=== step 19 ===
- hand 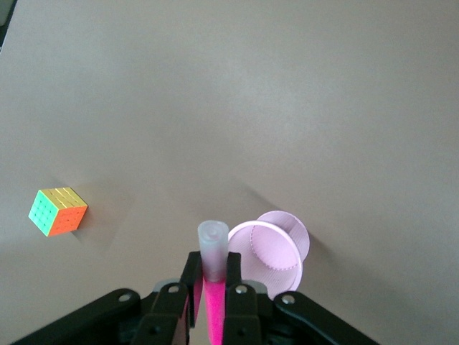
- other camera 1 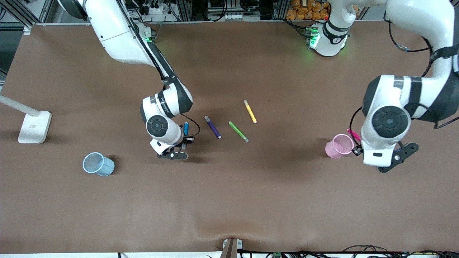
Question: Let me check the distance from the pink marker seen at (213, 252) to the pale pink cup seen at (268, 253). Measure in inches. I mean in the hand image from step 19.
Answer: approximately 10.2 inches

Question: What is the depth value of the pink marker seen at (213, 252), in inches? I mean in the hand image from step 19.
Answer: approximately 5.5 inches

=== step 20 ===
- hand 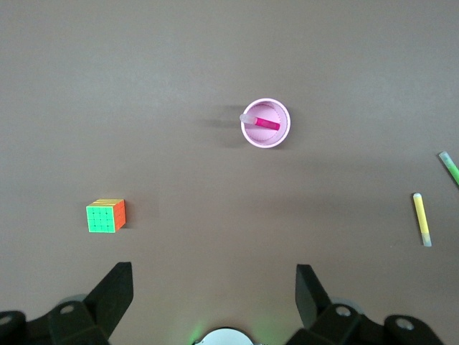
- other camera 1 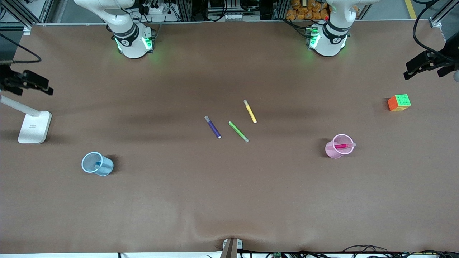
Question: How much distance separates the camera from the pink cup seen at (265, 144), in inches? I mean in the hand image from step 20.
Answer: approximately 21.4 inches

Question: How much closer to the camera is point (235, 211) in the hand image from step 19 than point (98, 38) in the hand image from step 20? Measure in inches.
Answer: 6.9 inches

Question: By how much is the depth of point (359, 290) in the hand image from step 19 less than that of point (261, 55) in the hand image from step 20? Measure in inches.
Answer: 9.2 inches

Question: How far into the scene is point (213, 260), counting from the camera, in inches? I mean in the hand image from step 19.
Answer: approximately 5.6 inches

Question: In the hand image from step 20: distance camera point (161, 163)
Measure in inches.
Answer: approximately 24.8 inches

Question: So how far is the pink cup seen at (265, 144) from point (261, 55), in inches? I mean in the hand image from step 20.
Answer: approximately 7.5 inches

